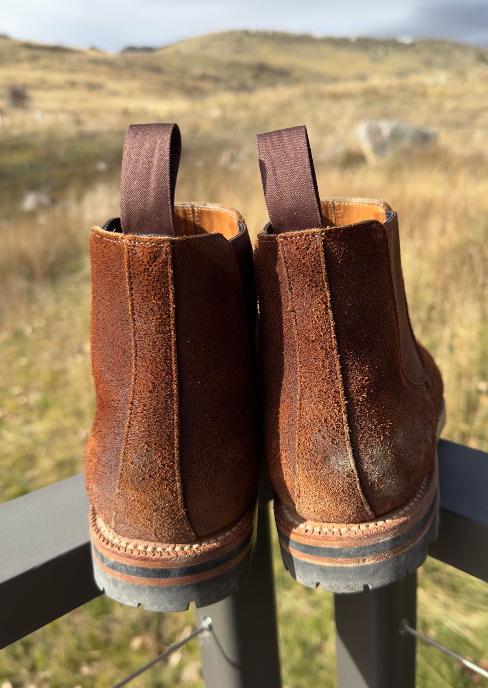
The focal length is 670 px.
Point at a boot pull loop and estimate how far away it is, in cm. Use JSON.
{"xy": [149, 179], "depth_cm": 29.4}
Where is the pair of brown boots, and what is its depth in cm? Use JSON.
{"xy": [216, 386], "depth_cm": 32.7}
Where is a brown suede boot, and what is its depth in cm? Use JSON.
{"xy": [171, 389], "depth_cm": 31.3}
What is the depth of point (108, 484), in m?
0.337
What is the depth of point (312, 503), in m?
0.341
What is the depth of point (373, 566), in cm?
33.3
